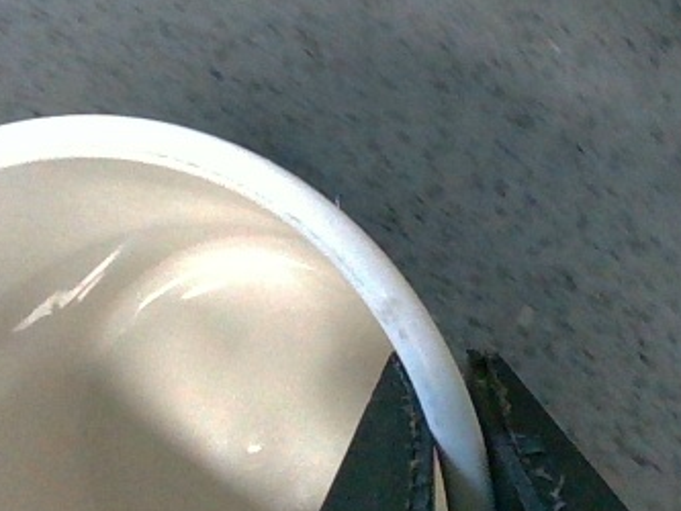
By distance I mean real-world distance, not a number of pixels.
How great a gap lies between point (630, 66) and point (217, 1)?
115 millimetres

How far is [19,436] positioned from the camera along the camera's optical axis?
0.468 ft

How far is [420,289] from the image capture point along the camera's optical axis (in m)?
0.207

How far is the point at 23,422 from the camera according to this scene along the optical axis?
144 mm

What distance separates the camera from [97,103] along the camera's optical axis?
0.222 m

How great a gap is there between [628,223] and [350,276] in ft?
0.456

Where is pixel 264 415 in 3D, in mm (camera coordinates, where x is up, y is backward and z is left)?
(-30, -157, 14)

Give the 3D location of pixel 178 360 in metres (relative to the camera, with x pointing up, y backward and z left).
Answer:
(-0.020, -0.157, 0.031)

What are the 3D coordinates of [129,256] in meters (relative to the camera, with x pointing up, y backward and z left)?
(0.000, -0.142, 0.037)

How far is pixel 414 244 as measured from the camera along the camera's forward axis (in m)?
0.209

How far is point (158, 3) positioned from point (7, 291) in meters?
0.126

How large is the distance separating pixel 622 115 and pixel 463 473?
0.154 metres

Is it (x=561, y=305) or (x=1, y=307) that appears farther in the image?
(x=561, y=305)

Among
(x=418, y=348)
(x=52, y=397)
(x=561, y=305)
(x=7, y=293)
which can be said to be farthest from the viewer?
(x=561, y=305)

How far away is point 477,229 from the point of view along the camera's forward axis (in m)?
0.209

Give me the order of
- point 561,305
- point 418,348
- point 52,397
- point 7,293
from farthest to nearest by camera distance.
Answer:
point 561,305 → point 52,397 → point 7,293 → point 418,348

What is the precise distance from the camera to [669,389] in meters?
0.198

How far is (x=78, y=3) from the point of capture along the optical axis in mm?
228

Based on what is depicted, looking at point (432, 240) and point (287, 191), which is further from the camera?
point (432, 240)

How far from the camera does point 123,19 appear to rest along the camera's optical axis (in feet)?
0.742

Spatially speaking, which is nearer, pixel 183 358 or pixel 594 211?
pixel 183 358
